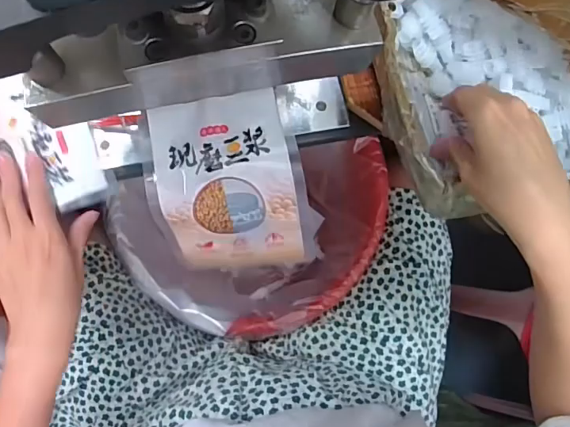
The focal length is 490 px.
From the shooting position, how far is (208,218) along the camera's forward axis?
1.101 ft

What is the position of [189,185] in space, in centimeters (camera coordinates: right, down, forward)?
(-6.4, -1.9, 32.4)

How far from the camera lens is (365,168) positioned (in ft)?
1.940

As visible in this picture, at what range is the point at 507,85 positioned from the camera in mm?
344

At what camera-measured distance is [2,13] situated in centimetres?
10.3

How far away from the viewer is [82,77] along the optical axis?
23.2 cm

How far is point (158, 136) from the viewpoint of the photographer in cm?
32.7

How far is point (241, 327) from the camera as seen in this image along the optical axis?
0.547m

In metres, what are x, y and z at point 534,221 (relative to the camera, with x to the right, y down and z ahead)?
(0.144, 0.006, 0.253)

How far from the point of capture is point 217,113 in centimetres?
32.7

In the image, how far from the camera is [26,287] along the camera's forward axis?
314 millimetres
